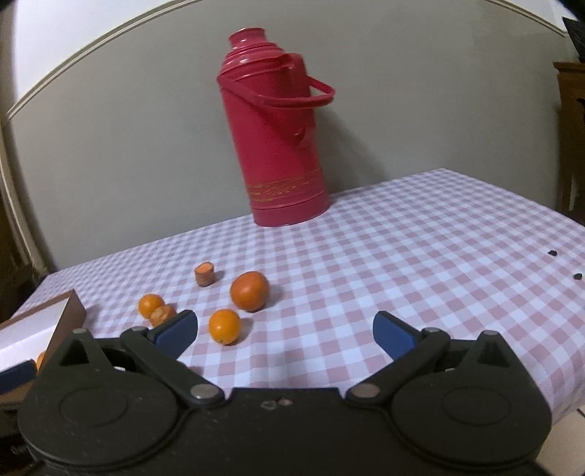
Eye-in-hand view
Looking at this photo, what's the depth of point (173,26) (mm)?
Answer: 424 mm
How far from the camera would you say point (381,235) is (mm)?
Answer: 356 mm
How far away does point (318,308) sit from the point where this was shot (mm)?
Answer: 257 mm
